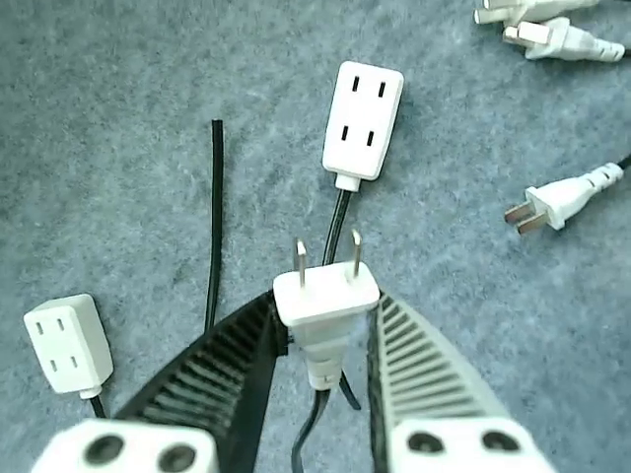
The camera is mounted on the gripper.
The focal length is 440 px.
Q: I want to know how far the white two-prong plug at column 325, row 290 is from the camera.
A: 11.1cm
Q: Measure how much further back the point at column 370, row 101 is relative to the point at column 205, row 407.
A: 11.7cm
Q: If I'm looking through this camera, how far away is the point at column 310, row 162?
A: 22.6cm
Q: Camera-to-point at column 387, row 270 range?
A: 23.2cm
